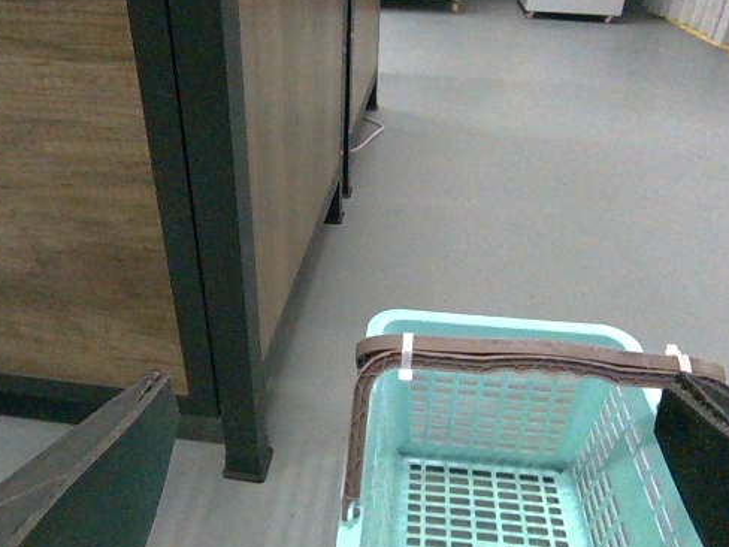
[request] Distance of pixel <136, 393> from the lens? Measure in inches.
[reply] around 3.6 in
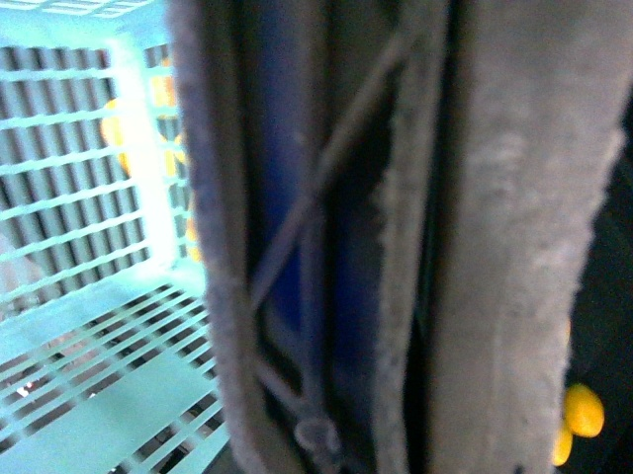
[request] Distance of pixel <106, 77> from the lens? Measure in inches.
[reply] around 10.8 in
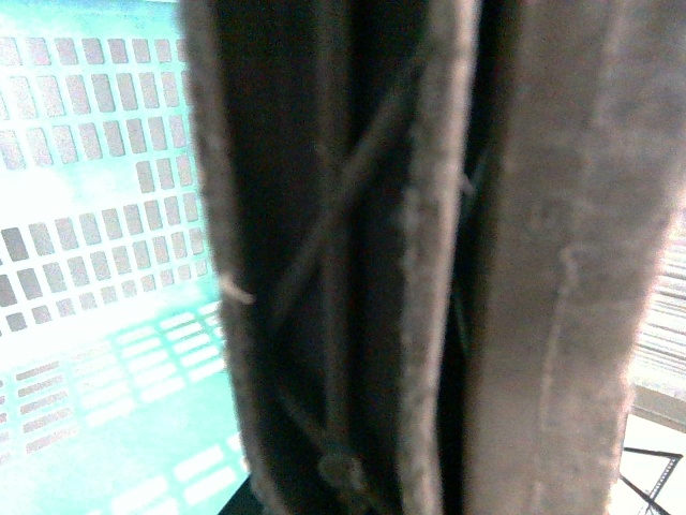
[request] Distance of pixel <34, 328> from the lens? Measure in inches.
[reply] around 9.9 in
